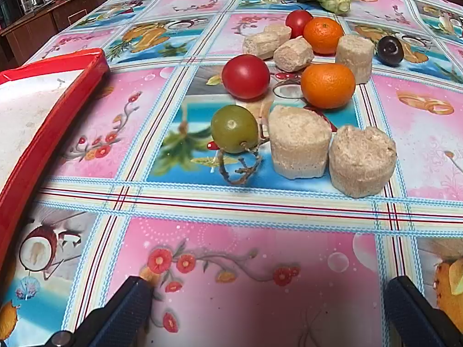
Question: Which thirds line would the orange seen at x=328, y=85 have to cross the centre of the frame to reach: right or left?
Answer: Left.

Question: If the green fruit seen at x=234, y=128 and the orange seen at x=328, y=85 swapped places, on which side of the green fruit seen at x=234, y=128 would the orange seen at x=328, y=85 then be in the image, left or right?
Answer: Left.

